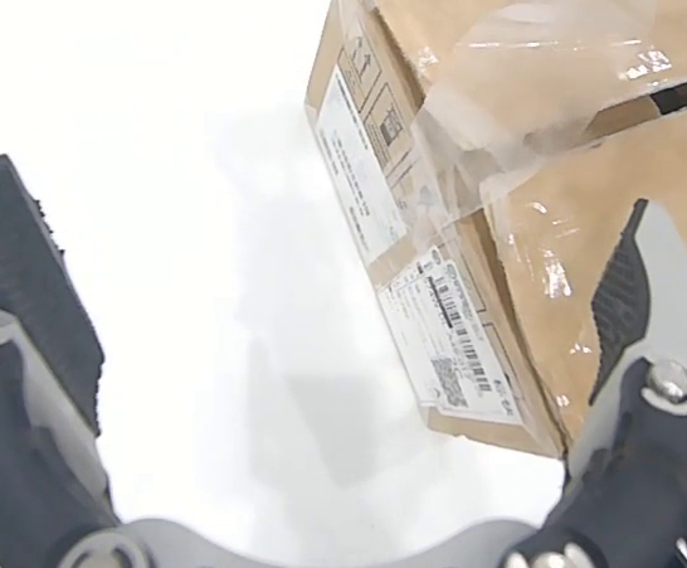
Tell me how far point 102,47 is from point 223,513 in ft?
1.012

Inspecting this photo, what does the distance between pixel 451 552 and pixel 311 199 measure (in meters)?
0.347

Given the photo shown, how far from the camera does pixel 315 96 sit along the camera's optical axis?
14.85 inches

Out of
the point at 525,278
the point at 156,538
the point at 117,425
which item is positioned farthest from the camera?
the point at 117,425

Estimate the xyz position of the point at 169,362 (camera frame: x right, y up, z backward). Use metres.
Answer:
(-0.104, -0.046, -0.367)

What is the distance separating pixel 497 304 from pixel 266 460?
0.187 m

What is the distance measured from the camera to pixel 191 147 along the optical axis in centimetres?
39.1

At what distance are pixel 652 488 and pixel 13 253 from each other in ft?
0.312

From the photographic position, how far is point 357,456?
1.248ft

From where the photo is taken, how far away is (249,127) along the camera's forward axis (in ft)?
1.316

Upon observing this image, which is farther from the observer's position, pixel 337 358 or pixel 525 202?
pixel 337 358

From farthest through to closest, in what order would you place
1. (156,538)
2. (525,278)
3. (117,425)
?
(117,425)
(525,278)
(156,538)

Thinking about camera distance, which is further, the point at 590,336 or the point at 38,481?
the point at 590,336

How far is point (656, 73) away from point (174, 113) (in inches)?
11.43

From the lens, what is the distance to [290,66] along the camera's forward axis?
415mm

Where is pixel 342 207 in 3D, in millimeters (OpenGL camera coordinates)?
(0, 52, -404)

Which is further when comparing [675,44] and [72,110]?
[72,110]

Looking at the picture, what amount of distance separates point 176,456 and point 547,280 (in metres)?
0.236

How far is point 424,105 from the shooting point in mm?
246

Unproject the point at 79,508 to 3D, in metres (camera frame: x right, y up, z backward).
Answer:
(-0.030, -0.026, -0.072)

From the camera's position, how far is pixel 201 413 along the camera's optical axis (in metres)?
0.367

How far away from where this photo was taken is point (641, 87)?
25.7cm

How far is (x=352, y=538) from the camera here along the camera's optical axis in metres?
0.373
